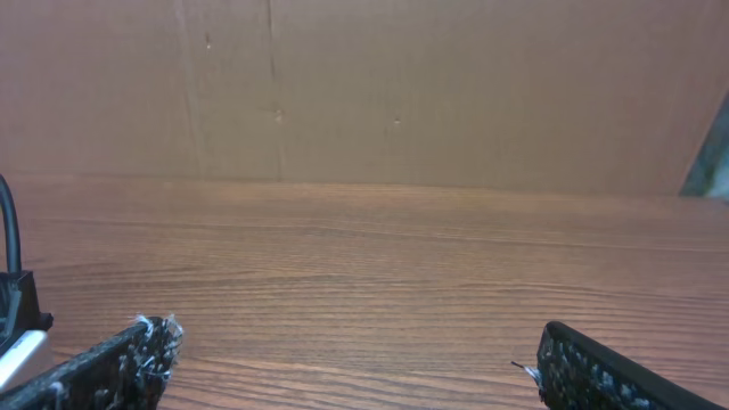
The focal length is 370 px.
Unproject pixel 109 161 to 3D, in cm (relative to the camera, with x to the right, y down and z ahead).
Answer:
(-44.8, -7.5, 65.2)

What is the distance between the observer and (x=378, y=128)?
1.939 feet

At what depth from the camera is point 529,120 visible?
56.6cm

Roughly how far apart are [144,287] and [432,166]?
1.438ft

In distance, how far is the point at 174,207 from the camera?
549 millimetres

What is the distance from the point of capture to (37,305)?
0.190m

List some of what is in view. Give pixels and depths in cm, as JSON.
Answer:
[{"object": "brown wall", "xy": [398, 79], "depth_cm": 55.6}]

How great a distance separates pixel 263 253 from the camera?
0.445 meters

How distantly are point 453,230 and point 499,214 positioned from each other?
89mm

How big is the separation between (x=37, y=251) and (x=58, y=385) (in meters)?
0.517

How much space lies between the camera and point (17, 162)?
66.8 cm

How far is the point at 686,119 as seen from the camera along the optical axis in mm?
547

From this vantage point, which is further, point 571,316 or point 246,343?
point 571,316

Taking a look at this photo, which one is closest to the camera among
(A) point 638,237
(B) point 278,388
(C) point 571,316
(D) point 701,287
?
(B) point 278,388

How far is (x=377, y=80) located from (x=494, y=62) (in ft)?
0.566

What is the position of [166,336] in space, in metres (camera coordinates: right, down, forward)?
(-0.046, 0.032, 0.087)

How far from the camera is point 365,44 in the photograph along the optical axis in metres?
0.540

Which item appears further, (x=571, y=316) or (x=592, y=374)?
(x=571, y=316)
